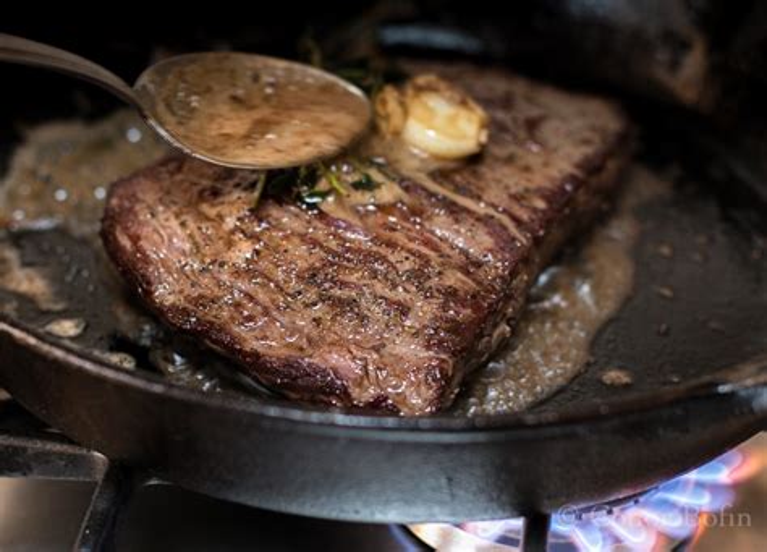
Looking through the camera, the steak near (379,259) is about 42.8 centimeters away.
Looking through the camera, the point at (292,208) is about 43.9 centimeters away.
Looking through the camera, the point at (659,20) is about 56.7 centimeters away.
Looking through the camera, the point at (534,322) is about 47.2 centimeters away.
Looking through the camera, the point at (542,128) is about 50.4 centimeters away.
The direct distance between the steak near (379,259) and the point at (534,322) works out to 7.1 centimeters.
